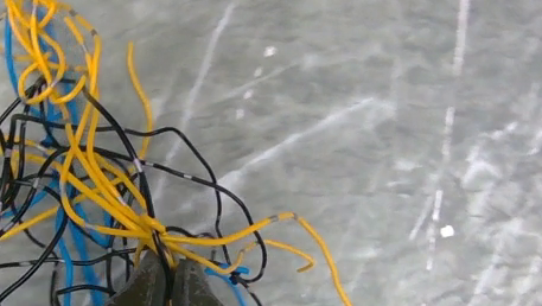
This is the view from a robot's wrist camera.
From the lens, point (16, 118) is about 17 cm away.
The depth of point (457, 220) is 27 cm.
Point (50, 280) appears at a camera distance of 18 cm.
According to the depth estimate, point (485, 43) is 28 cm from the camera.
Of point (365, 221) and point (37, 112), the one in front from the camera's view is point (37, 112).
